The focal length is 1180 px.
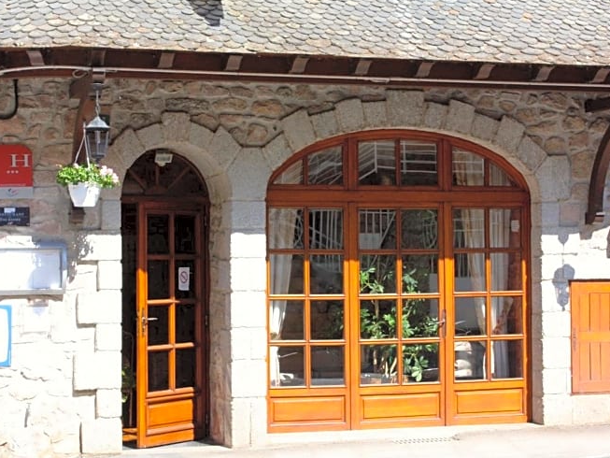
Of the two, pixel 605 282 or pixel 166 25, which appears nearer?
pixel 166 25

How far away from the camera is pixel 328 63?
942cm

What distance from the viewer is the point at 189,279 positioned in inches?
408

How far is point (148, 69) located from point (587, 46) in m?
3.71

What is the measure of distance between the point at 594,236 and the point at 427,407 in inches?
85.4

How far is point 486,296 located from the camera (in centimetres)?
1079

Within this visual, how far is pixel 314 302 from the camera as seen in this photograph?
10.3m

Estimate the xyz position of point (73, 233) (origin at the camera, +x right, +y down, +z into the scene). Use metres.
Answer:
(-1.85, 0.03, 9.41)

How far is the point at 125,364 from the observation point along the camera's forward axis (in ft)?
33.3

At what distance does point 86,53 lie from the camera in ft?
28.7

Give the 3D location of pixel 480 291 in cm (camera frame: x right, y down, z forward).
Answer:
(160, 57, 1078)

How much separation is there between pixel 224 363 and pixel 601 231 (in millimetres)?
3646

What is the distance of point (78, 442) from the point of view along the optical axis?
371 inches

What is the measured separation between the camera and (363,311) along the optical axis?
34.3 ft

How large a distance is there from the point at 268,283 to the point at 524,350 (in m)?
2.50

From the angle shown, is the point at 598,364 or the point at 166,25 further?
the point at 598,364

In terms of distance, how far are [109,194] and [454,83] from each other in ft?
9.76

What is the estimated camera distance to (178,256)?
10.3 m

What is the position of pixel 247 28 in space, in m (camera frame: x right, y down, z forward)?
(-0.46, -1.58, 9.34)

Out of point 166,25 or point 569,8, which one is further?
point 569,8

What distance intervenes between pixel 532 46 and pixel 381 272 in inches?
92.4
